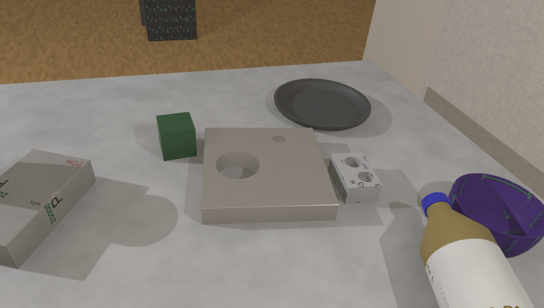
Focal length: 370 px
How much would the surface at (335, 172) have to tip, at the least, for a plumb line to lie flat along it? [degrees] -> 0
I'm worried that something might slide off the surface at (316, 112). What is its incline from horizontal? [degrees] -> 0
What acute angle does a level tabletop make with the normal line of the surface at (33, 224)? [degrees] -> 0
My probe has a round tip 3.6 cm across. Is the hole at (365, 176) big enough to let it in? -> nope
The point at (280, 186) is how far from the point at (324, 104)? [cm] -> 25.4
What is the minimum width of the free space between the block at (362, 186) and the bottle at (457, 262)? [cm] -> 4.8
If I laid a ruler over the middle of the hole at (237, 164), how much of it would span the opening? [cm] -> 5.5
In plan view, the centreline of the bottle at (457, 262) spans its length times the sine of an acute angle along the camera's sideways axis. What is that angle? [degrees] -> 3
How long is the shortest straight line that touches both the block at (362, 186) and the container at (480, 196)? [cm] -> 7.6
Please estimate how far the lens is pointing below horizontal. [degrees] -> 37
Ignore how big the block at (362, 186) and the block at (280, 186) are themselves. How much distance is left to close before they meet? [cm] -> 1.3
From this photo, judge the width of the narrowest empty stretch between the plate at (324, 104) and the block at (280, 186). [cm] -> 1.9
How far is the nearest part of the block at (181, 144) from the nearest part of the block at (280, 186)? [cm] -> 1.1
